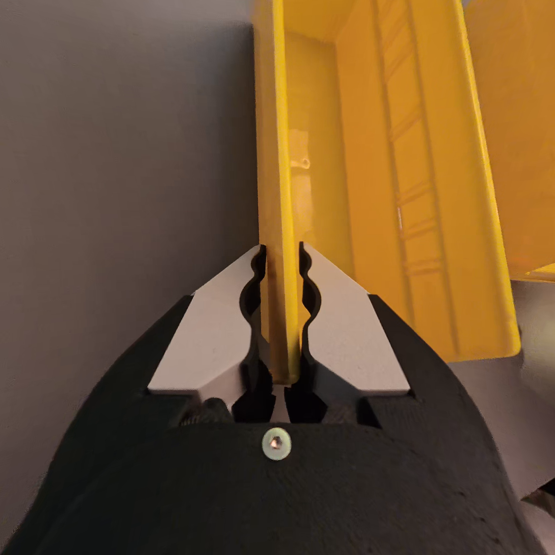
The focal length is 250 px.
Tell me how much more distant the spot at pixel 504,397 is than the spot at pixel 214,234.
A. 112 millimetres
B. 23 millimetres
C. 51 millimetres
C.
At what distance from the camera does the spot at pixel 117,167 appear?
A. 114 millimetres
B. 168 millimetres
B.
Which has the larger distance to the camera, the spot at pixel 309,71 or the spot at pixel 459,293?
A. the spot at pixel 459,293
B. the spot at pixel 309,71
B.
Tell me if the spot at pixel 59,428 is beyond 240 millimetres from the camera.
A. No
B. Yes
A.
